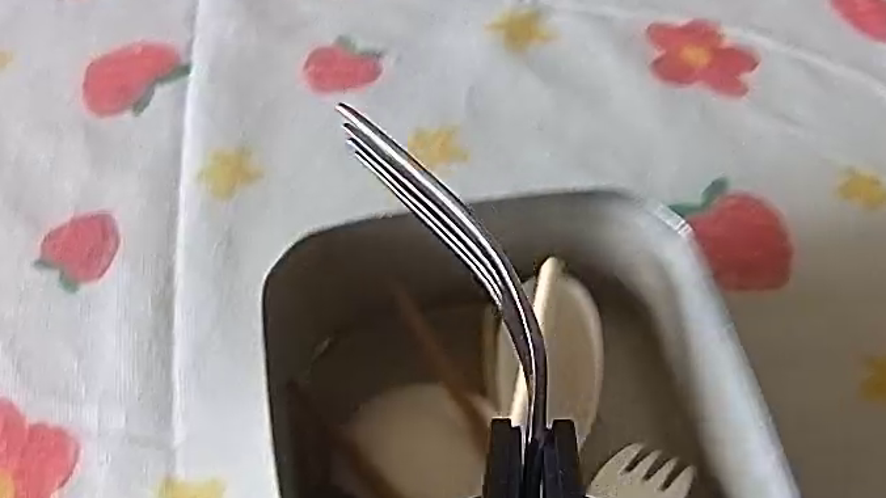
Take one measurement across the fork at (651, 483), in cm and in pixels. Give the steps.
Physical size ≈ 2.6 cm
Edge pixels: (603, 465), (686, 497)
Size in pixels = √((686 - 603)² + (497 - 465)²) = 89 px
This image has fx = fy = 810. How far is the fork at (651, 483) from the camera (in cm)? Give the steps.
Distance = focal length × physical size / size in pixels = 810 × 2.6 / 89 = 23.7 cm
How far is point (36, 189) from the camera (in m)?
0.285
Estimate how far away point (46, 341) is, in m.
0.247
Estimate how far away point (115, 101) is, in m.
0.318
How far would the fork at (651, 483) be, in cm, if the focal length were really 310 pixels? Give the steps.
Distance = focal length × physical size / size in pixels = 310 × 2.6 / 89 = 9.1 cm
